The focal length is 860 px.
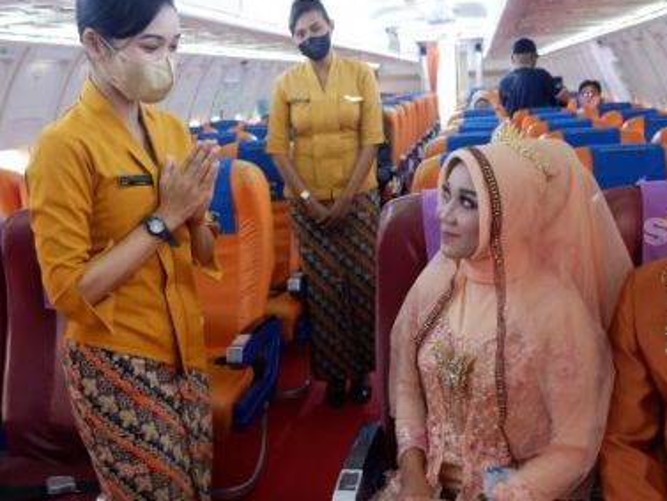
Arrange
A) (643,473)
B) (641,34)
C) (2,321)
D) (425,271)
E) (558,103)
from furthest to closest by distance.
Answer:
1. (641,34)
2. (558,103)
3. (2,321)
4. (425,271)
5. (643,473)

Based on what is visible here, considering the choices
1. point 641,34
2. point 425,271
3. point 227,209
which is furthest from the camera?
point 641,34

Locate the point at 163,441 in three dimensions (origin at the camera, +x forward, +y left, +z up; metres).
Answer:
(2.11, 0.41, -0.46)

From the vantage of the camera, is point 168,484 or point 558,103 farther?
point 558,103

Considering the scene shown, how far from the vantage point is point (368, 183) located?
14.3 ft

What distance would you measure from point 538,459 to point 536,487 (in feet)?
0.22

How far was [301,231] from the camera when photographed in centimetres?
437

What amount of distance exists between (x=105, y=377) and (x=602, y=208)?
1.31 m

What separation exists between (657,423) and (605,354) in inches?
7.7

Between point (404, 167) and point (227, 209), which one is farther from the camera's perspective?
point (404, 167)

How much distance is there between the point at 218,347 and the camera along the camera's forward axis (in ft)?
12.0

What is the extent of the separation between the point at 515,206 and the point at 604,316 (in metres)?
0.40

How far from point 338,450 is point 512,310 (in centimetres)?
227

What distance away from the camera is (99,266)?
193 centimetres

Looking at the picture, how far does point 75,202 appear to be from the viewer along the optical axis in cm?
192

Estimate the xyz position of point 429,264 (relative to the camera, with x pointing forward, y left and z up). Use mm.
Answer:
(2374, -264, -39)

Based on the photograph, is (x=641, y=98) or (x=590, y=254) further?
(x=641, y=98)

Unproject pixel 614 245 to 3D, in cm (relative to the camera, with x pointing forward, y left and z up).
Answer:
(222, -73, 1)

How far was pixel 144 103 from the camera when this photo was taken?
7.11 ft

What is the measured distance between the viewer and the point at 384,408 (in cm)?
252

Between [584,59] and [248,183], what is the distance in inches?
712

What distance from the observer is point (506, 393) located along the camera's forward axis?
2092 millimetres

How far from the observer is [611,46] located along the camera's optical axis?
652 inches
